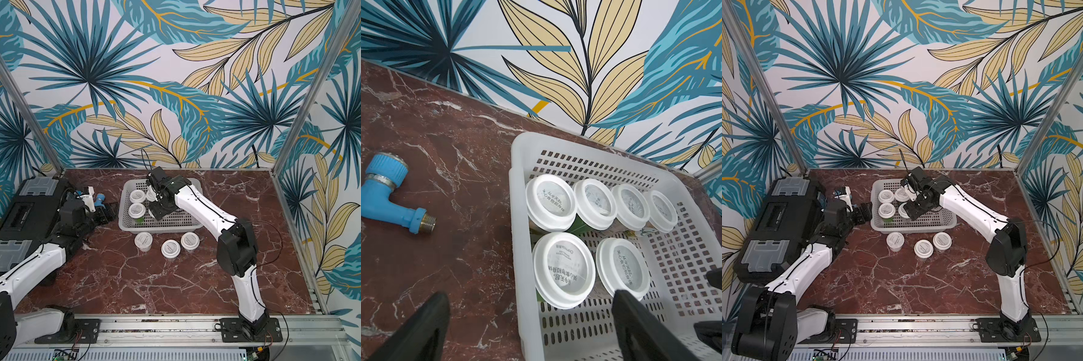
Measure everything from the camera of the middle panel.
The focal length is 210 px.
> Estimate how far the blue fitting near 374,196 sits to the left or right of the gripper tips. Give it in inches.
6.6 inches to the left.
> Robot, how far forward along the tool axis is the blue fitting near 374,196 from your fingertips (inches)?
5.1 inches.
